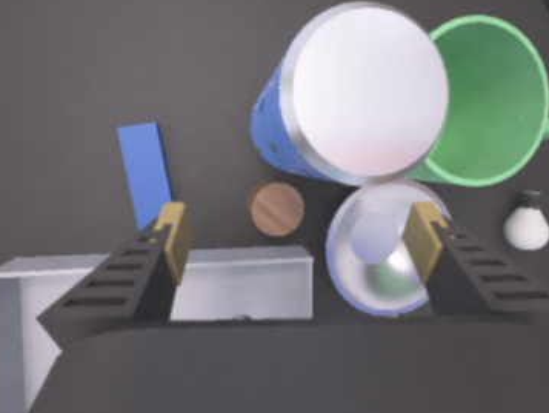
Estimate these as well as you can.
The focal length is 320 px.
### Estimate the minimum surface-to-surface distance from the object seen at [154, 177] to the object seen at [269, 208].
49 mm

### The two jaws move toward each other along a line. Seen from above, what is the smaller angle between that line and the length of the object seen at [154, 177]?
80°

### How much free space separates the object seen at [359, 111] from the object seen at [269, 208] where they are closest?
8 mm

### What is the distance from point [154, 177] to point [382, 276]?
177 mm

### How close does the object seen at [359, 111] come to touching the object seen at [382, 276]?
23 mm

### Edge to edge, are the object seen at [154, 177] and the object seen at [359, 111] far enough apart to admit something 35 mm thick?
yes

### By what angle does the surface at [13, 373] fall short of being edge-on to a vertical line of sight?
0°

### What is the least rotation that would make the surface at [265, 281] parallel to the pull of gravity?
90°

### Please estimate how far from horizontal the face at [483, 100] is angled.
90°

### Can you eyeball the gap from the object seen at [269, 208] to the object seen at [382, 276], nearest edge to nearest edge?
20 mm

